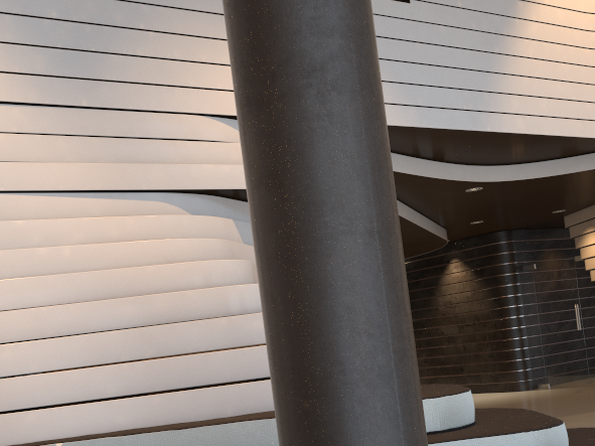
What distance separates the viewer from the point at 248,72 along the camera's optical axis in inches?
87.5

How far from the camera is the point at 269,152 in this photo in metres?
2.17

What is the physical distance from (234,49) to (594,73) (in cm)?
754

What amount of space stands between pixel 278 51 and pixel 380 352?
0.75 m

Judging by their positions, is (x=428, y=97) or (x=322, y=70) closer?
(x=322, y=70)

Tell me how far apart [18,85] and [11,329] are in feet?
5.16

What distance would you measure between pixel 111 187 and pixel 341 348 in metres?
3.82

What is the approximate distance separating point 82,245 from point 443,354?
454 inches

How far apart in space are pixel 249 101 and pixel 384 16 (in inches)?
215

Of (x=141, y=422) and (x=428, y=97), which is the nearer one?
(x=141, y=422)

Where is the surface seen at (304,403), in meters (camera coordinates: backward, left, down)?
(-2.08, -0.02, 0.43)

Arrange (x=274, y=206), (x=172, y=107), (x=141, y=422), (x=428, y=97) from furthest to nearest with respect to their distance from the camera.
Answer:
(x=428, y=97)
(x=172, y=107)
(x=141, y=422)
(x=274, y=206)

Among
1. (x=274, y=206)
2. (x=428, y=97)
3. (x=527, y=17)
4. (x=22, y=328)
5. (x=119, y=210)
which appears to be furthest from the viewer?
(x=527, y=17)

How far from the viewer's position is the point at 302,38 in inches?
85.2

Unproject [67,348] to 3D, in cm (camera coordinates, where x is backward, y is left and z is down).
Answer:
(-467, 122, 67)

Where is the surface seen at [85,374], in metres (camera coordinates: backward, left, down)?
(-4.60, 1.12, 0.79)

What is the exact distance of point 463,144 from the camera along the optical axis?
8416 mm

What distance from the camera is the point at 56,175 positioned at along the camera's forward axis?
5451mm

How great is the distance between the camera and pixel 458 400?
4182 mm

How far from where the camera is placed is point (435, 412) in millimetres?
4113

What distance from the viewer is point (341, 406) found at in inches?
80.5

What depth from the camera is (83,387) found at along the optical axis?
15.1 ft
